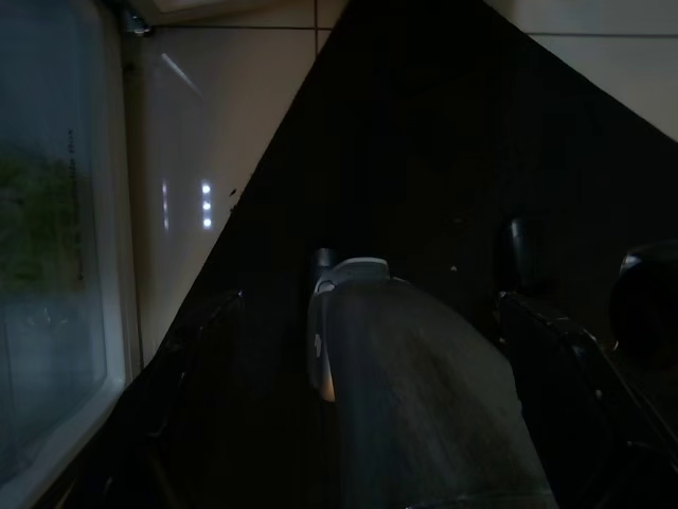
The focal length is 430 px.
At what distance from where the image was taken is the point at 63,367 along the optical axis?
0.466m

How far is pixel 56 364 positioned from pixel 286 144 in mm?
384

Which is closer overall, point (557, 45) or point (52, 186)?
point (52, 186)

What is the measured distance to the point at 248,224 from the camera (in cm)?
59.6

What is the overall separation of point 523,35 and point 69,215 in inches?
25.11

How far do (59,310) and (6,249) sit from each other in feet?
0.307

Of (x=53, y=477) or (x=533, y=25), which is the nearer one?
(x=53, y=477)

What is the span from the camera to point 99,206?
1.631ft

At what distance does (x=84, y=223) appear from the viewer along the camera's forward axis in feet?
1.561

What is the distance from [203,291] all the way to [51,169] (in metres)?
0.241

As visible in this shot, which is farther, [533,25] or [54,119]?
[533,25]

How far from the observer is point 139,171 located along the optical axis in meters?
0.542

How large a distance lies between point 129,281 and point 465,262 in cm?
46.3

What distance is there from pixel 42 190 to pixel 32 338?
149 mm

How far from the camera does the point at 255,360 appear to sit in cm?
63.6

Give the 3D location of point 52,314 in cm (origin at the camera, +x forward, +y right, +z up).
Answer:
(44.2, -30.2, -6.3)

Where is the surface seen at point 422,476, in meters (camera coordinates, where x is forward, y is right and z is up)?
(0.103, 0.020, -0.054)

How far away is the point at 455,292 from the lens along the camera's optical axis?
0.635 meters

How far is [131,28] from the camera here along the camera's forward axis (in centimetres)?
52.1

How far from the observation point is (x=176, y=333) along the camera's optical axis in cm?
8.3

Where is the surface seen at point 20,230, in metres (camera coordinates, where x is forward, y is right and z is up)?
(0.395, -0.300, 0.022)
